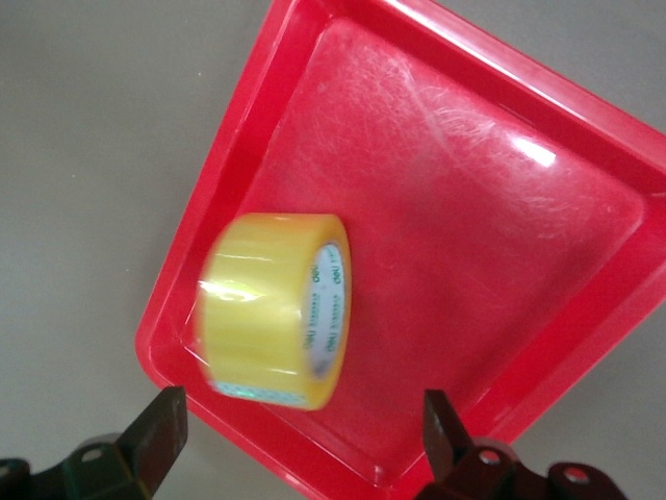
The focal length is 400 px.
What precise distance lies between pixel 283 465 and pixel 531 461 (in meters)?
0.184

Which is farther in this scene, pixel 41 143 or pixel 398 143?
pixel 41 143

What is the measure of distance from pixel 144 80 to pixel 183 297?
0.164 metres

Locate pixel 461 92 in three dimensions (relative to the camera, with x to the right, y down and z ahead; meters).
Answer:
(0.073, -0.092, 0.232)

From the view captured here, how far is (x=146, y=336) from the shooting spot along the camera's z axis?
318 millimetres

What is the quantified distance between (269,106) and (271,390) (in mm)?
170

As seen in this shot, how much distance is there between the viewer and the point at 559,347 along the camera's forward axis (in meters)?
0.241

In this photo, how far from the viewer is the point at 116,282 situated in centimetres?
35.6

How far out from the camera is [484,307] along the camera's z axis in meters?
0.262

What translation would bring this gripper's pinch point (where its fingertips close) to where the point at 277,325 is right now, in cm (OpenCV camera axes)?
(-1.6, -2.5, 2.4)

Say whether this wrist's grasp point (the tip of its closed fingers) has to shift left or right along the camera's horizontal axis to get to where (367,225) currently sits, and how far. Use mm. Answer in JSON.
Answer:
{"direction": "right", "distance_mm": 32}

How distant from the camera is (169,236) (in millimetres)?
325

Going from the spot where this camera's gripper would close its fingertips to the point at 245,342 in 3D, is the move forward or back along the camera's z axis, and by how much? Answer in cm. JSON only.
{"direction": "forward", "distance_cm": 2.9}

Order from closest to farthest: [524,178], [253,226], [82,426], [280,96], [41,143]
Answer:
[253,226], [524,178], [280,96], [41,143], [82,426]

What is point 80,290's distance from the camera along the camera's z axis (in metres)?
0.372

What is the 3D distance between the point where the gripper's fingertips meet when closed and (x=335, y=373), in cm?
10.0

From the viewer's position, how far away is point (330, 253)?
0.239m

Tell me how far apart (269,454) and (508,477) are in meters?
0.259

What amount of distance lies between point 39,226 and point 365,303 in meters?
0.309

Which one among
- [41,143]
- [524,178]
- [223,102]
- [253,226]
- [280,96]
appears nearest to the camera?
[253,226]

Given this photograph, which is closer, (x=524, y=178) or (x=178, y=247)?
(x=524, y=178)

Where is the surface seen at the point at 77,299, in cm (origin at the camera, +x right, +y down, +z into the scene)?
(-24.3, 4.5, 37.6)

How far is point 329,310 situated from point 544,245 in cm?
13.7

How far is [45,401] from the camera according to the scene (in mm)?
435

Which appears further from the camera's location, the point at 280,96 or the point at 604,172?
the point at 280,96

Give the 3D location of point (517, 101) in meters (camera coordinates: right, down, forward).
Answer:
(0.098, -0.081, 0.216)

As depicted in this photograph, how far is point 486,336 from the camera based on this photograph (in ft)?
0.877
